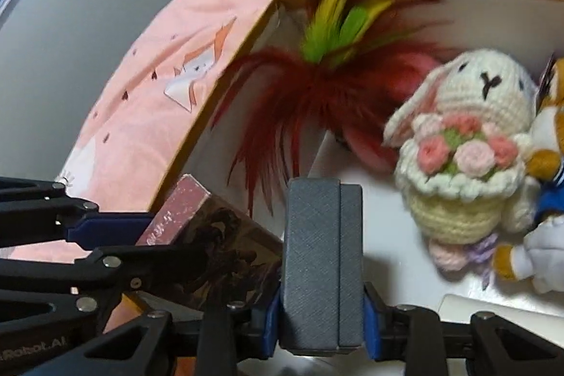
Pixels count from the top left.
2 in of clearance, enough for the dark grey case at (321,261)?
yes
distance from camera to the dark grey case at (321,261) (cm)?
13.1 cm
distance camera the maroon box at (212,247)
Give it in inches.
6.3 in
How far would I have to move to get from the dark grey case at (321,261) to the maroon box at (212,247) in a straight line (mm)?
57 mm
